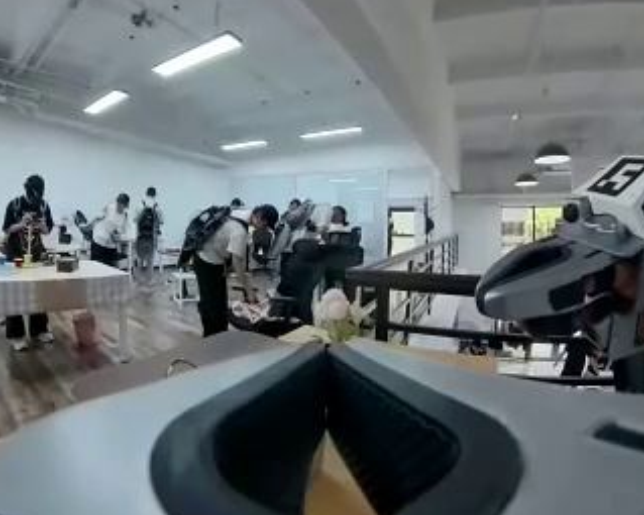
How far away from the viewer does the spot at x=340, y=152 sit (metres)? 5.68
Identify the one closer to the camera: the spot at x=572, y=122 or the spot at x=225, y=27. spot at x=225, y=27
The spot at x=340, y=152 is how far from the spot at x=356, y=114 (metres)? 0.87
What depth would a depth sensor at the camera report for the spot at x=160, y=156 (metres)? 5.66
